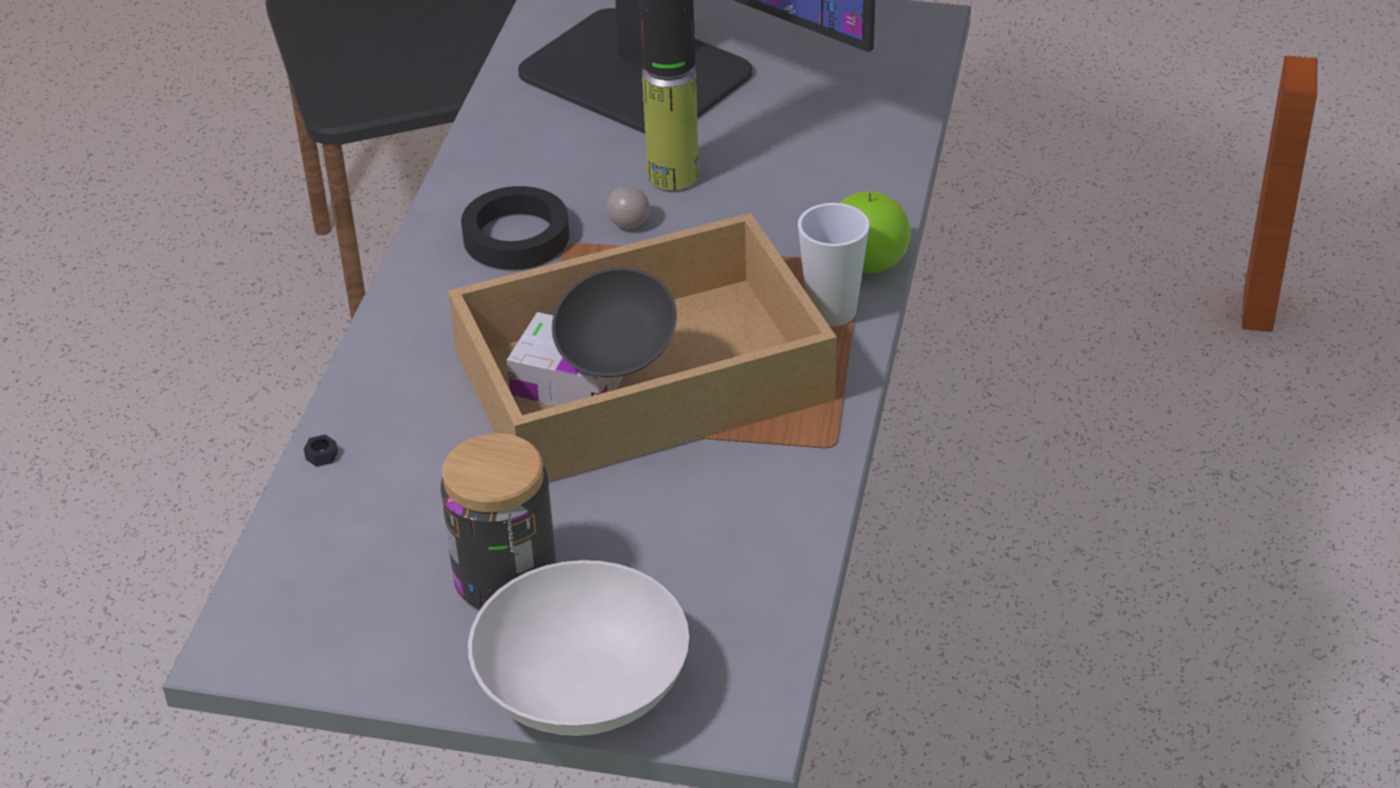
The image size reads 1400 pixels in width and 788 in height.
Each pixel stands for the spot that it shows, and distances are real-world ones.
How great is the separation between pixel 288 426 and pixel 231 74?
100.1cm

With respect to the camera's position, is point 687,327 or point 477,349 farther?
point 687,327

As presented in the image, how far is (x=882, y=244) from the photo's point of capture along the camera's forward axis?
6.922ft

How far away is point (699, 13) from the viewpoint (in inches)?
99.46

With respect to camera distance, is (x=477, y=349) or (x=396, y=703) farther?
(x=477, y=349)

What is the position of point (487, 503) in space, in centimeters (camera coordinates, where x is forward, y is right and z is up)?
(175.0, -16.8, -8.6)

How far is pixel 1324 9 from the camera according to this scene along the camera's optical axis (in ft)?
13.643

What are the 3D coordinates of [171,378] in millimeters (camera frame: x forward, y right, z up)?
(3445, -820, 24)

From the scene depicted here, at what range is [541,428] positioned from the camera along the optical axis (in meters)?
1.906

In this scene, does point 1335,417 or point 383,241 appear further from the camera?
point 383,241

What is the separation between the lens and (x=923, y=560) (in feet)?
10.199

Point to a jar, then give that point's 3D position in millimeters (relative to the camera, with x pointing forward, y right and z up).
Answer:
(495, 514), at (1759, -162, -95)

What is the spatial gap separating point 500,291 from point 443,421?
5.21 inches

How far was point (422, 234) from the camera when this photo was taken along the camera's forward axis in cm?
222.7

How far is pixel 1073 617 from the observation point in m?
3.020

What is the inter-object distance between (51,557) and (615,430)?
58.94 inches

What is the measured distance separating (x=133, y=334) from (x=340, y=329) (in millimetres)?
330

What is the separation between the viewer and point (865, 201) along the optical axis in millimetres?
2121

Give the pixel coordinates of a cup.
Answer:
(833,258)
